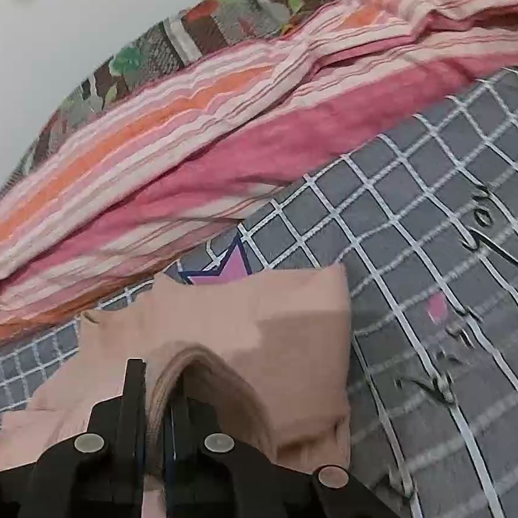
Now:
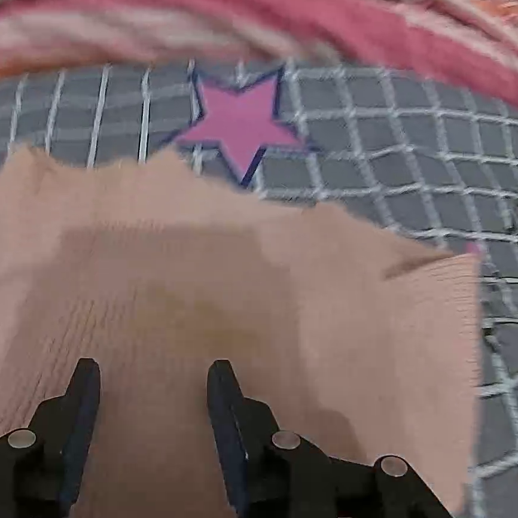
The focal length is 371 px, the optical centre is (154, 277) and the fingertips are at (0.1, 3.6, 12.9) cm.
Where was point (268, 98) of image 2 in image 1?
[239, 265]
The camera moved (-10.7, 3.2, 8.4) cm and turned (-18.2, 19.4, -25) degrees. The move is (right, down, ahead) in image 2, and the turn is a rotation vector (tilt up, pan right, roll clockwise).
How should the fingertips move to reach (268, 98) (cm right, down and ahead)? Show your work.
Same point in image 1: (239, 265)
Lens distortion: too large to triangulate
Depth ≈ 26.9 cm
Right of the camera ≈ 9.4 cm
Down from the camera ≈ -14.6 cm
From the fingertips = (right, down, depth) - fingertips = (9.4, -14.6, 26.9) - (0.1, 3.6, 12.9) = (9.3, -18.2, 14.0) cm
Is that point where the fingertips would close? no
